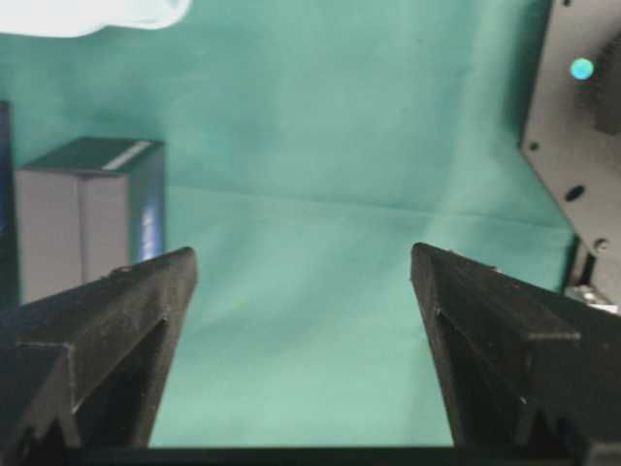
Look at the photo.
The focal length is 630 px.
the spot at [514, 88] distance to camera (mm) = 373
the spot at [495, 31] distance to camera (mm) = 363
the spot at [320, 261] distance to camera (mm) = 406
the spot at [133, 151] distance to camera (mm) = 347
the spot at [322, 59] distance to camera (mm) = 367
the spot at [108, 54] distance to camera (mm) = 365
